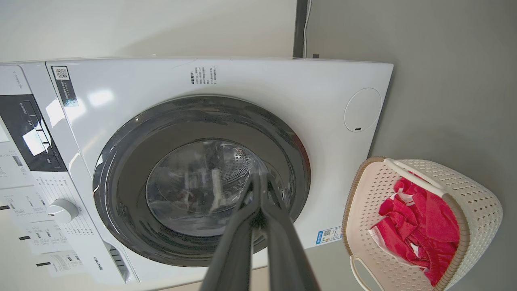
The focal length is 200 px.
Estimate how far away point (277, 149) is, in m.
0.453
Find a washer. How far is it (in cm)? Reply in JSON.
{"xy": [155, 127], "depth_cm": 37.2}
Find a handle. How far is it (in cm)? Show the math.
Location: (426, 182)
Edges: (384, 159), (445, 193)
Size in the image = √((445 − 384)² + (193 − 159)²) = 70 px
True size ≈ 10.7 cm
Depth = focal length × true size / size in the image = 200 × 10.7 / 70 = 30.6 cm
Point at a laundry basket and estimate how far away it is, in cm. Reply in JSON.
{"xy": [473, 202], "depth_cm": 27.5}
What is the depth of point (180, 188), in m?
0.495
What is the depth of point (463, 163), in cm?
36.4
